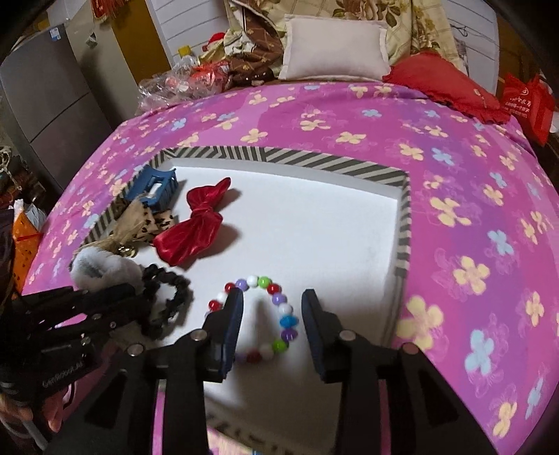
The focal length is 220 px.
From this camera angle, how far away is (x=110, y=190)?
0.315m

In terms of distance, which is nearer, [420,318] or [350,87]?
[420,318]

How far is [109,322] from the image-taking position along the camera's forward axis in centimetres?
10.9

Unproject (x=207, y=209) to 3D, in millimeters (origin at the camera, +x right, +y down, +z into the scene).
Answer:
(-60, -28, 196)

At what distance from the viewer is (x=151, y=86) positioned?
2.030ft

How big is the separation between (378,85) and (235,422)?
57.0cm

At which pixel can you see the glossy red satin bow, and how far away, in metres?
(196,224), 0.184 metres

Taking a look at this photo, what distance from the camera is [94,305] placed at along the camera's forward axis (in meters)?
0.119

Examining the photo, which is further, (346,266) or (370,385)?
(346,266)

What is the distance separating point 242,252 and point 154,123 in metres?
0.644

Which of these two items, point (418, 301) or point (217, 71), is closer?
point (418, 301)

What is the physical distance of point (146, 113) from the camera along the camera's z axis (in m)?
0.638

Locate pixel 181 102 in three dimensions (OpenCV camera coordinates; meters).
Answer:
(-0.331, -0.514, 0.633)

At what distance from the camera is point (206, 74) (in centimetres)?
63.9

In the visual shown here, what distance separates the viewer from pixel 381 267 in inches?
5.81

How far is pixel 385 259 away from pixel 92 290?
24.6cm

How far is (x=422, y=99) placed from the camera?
329 mm

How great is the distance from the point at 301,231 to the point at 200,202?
0.110 meters

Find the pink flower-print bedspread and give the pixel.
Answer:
[454,175]
